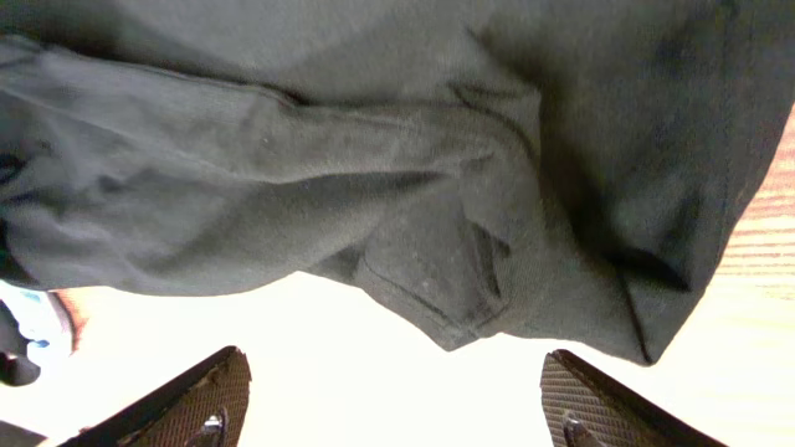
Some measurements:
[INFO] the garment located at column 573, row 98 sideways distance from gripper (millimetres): 65 right
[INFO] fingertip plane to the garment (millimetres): 80
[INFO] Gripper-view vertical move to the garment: up
